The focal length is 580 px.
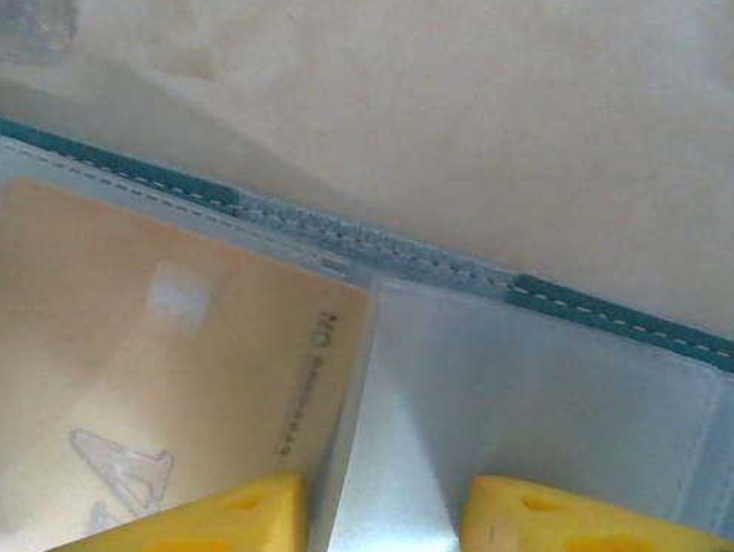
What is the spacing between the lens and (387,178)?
3.51 inches

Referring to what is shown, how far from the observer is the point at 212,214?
90 mm

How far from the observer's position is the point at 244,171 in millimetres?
94

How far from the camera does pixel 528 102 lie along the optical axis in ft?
0.273

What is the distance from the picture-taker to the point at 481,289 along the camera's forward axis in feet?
0.286

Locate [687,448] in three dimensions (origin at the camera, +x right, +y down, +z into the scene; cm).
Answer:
(4.5, 2.4, 7.8)

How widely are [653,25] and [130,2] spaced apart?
79mm

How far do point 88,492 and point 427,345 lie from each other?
6.1 centimetres

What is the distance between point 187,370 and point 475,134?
2.26 inches

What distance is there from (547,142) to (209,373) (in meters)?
0.063

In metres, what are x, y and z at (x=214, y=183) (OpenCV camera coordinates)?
(-0.024, -0.015, 0.094)

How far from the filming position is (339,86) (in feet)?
0.291

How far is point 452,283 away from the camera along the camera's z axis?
8.8cm

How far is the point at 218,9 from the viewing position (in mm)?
91

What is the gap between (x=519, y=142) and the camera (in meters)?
0.084

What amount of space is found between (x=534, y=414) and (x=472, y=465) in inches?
0.48

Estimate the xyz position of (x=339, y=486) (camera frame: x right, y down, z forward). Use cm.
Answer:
(-0.4, 3.3, 8.9)

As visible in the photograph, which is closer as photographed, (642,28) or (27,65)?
(642,28)

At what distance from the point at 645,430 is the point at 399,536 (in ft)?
0.131
